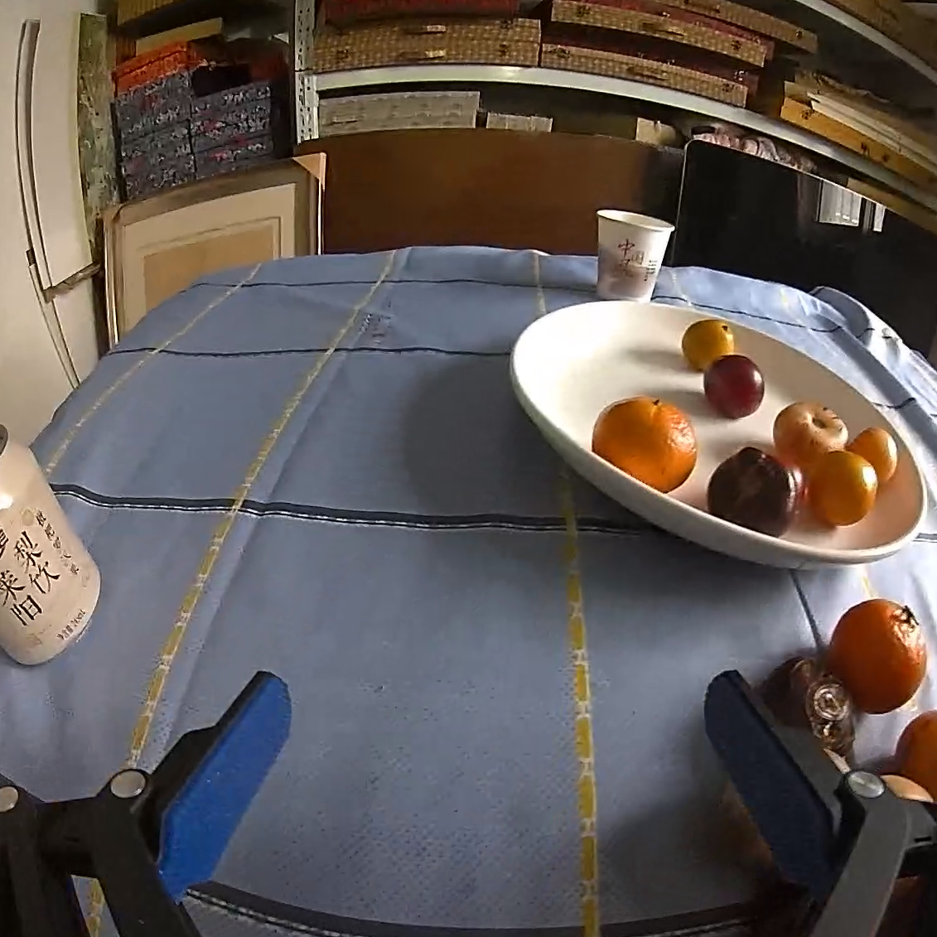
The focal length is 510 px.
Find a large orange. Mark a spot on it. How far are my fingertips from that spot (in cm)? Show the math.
Where the fingertips would meet: pixel (495, 669), depth: about 13.1 cm
Large orange: pixel (643, 442), depth: about 20.0 cm
Ahead = object depth - fingertip depth = 20.0 - 13.1 = 6.9 cm
Right of the fingertips: about 6.0 cm
Down from the fingertips: about -7.3 cm
Straight-line distance = sqrt(ahead^2 + right^2 + down^2) = sqrt(6.9^2 + 6.0^2 + (-7.3)^2) = 11.7 cm
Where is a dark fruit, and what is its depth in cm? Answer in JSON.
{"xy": [751, 490], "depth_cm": 19.3}
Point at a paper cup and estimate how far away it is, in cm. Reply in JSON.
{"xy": [633, 253], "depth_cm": 39.4}
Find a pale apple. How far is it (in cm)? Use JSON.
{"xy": [809, 430], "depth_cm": 23.3}
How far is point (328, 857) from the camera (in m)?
0.12
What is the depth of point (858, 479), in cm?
20.6
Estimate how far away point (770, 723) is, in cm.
8.4
